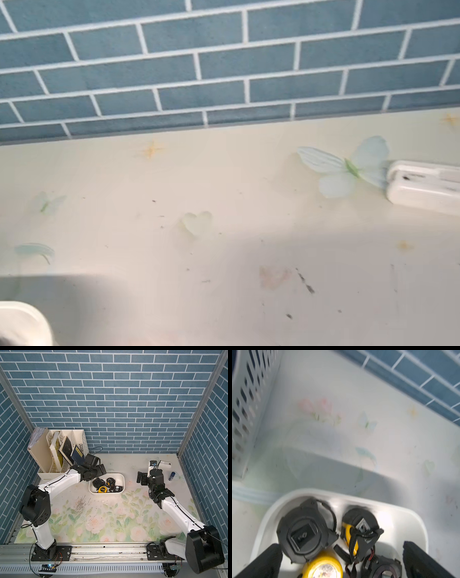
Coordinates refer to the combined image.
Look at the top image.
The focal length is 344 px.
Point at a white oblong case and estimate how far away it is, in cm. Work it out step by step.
Pixel: (448, 191)
Opposite edges: (447, 214), (452, 166)
Size in pixels = √((452 - 447)² + (214 - 166)²) = 48 px
True size ≈ 4.6 cm
Depth = focal length · true size / size in pixels = 344 · 4.6 / 48 = 33.0 cm
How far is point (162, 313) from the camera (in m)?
0.330
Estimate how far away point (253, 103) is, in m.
0.480
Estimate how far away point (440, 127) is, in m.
0.422
